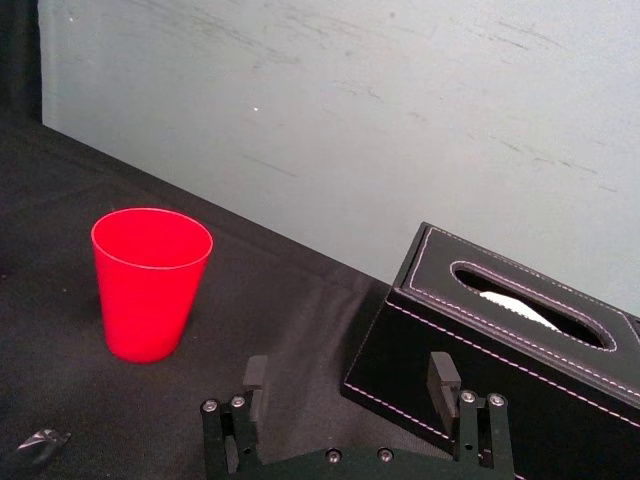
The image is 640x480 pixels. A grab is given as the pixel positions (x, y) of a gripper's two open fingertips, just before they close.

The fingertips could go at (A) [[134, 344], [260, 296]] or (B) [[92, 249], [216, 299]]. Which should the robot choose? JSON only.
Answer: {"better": "B", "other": "slips"}

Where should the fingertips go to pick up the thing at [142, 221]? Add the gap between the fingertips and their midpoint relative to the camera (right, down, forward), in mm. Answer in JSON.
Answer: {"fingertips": [[68, 269], [222, 281]], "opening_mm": 85, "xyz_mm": [-104, 18, 236]}

